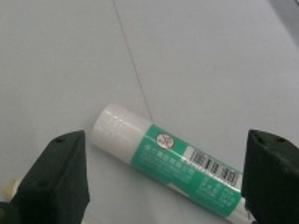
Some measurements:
Determine the distance from the glue stick at x=172, y=164 to the surface at x=280, y=39. Report lengths in mm. 142
I'd like to know which is nearer the camera: the glue stick at x=172, y=164 or the surface at x=99, y=42. glue stick at x=172, y=164
Of the two, the surface at x=148, y=211 and the surface at x=271, y=127, which one is farther back? surface at x=271, y=127
Between the surface at x=99, y=42 and the surface at x=271, y=127, how far is it? Report lengths in mm. 126
Estimate the real-world distance between the surface at x=15, y=160 and the surface at x=296, y=93. Report lengths in mm. 184
Does the surface at x=120, y=18 lie beyond 370 millimeters of the camera? Write 1 for yes and 0 for no. 0
Which is the more faraway one, the surface at x=15, y=160 or the surface at x=280, y=39? surface at x=280, y=39
